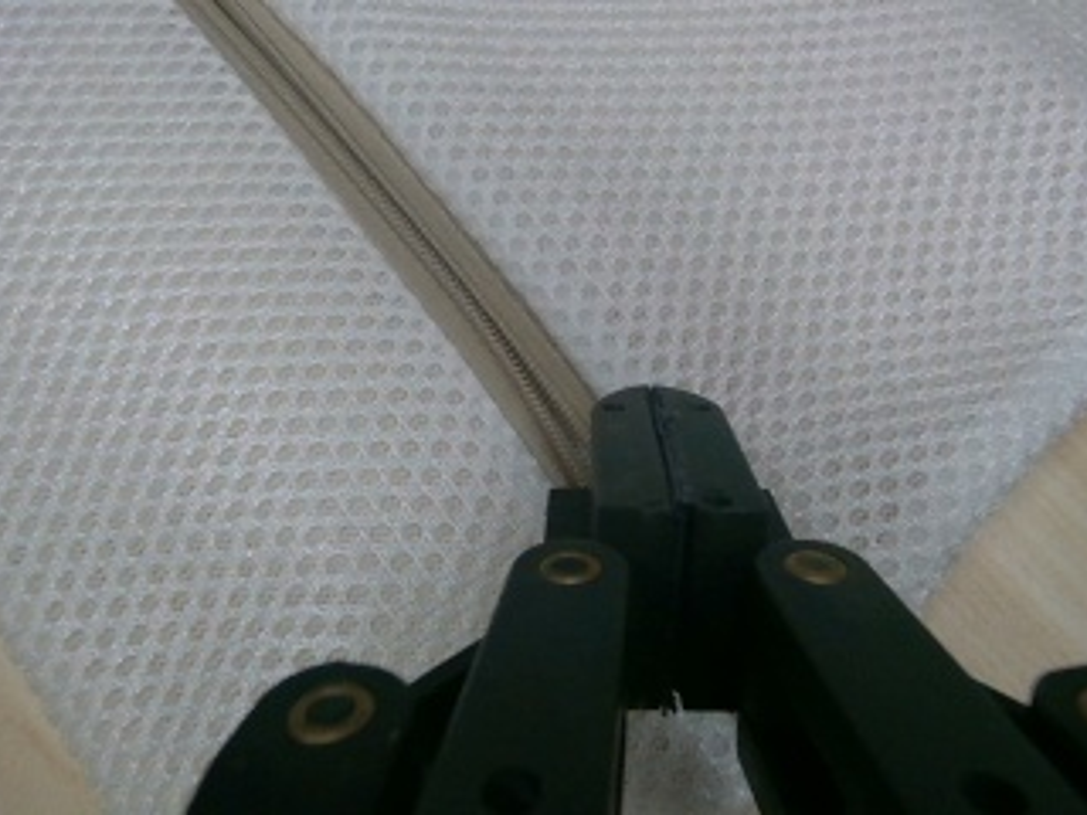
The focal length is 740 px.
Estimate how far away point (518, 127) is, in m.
0.128
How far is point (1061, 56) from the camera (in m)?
0.135
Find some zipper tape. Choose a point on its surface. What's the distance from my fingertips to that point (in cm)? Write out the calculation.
Where the fingertips would meet: pixel (644, 450), depth ≈ 11.2 cm
Zipper tape: pixel (392, 212), depth ≈ 12.4 cm
Ahead = object depth - fingertip depth = 12.4 - 11.2 = 1.2 cm
Right of the fingertips ≈ -4.1 cm
Down from the fingertips ≈ -3.9 cm
Distance = √(ahead² + right² + down²) = √(1.2² + (-4.1)² + (-3.9)²) = 5.8 cm
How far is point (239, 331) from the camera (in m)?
0.117
